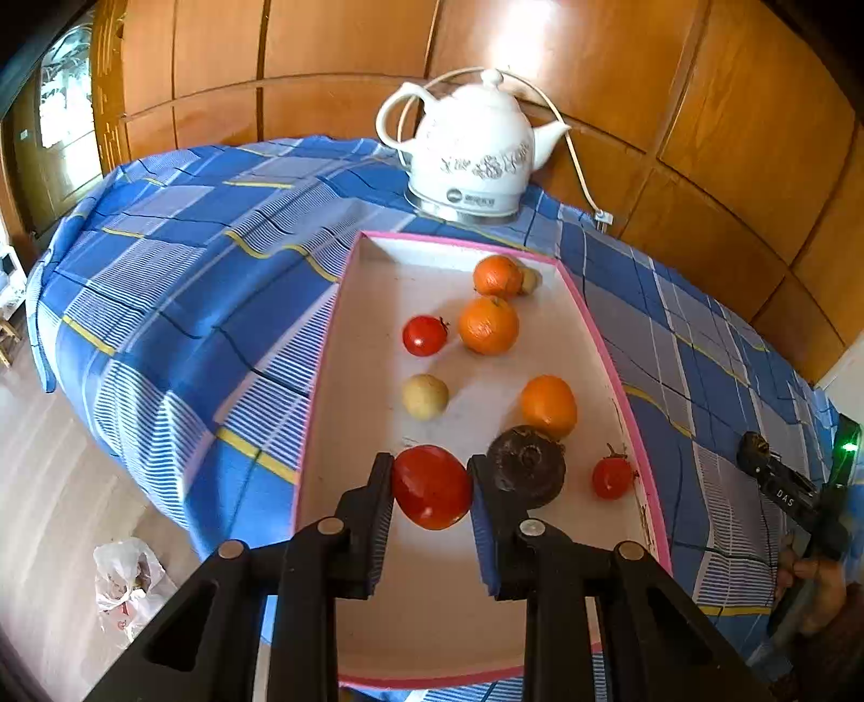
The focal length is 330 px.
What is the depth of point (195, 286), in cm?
21.7
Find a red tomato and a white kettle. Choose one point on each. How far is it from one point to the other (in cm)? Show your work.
Red tomato: pixel (430, 484), depth ≈ 10.1 cm
White kettle: pixel (475, 149), depth ≈ 29.2 cm
Gap in the image plane ≈ 28.0 cm
Depth gap = 29.2 - 10.1 = 19.1 cm
Total distance = √(gap in the image plane² + depth gap²) = √(28.0² + 19.1²) = 33.9 cm
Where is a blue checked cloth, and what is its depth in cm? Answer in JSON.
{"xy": [181, 296], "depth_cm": 20.7}
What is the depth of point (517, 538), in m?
0.07
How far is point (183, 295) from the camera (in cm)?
20.8
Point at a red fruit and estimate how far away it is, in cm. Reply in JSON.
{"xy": [613, 473], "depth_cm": 16.3}
